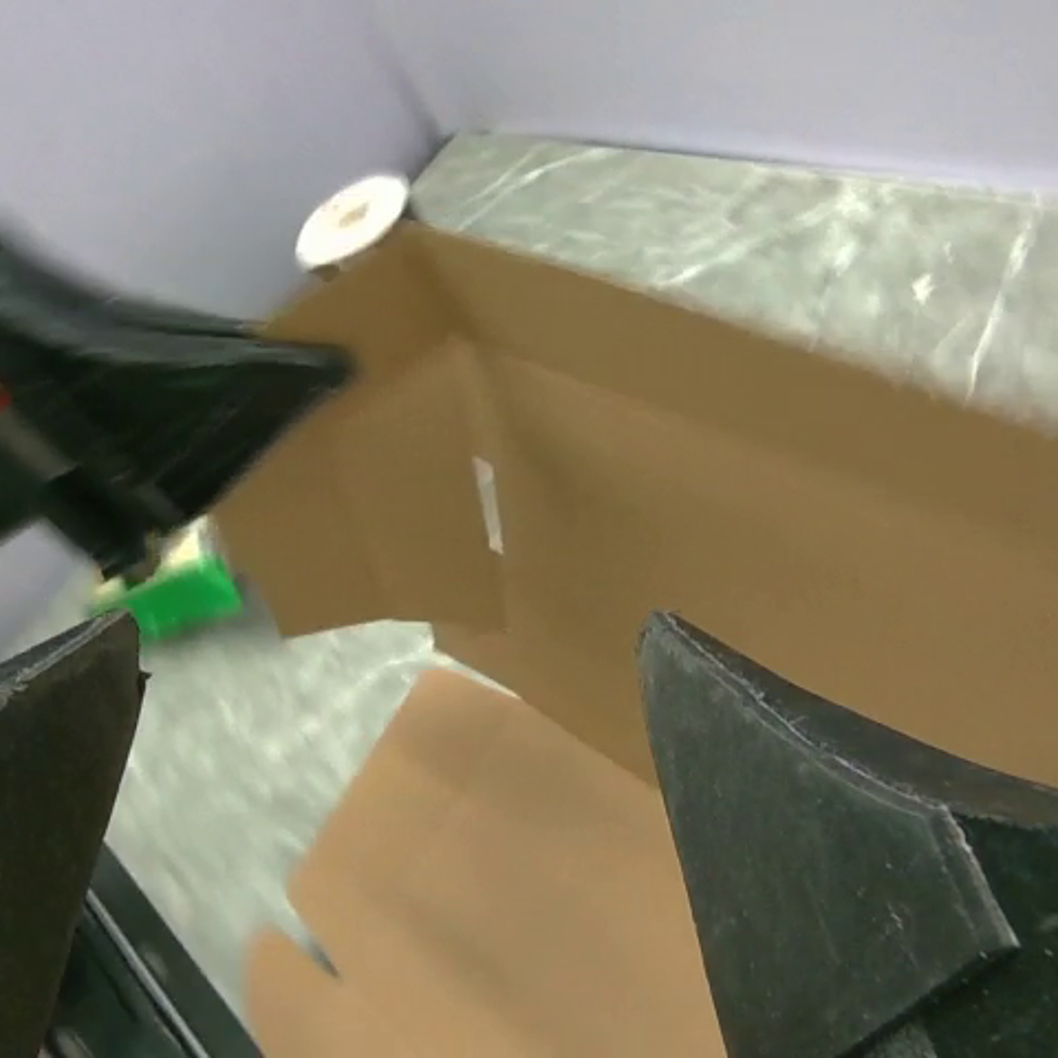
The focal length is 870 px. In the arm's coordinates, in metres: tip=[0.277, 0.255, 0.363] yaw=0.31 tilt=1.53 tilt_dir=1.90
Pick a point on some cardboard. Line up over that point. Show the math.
Cardboard: pixel (492, 904)
Going straight down, the gripper lands at: (764, 973)
Offset right in the picture ≈ -0.132 m
Offset up in the picture ≈ 0.043 m
Picture right, in the arm's axes = (cos(yaw), sin(yaw)) = (cos(0.31), sin(0.31)) = (0.952, 0.305)
Picture up, in the arm's axes = (-sin(yaw), cos(yaw)) = (-0.305, 0.952)
Move = offset right × picture right + offset up × picture up = -0.132 × (0.952, 0.305) + 0.043 × (-0.305, 0.952) = (-0.139, 0.001) m
New position = tip + move = (0.277, 0.255) + (-0.139, 0.001) = (0.138, 0.256) m
Distance to move = √((-0.139)² + 0.001²) = 0.139 m
Lined up before moving (within 0.02 m)? 0.139 ≥ 0.02, so no
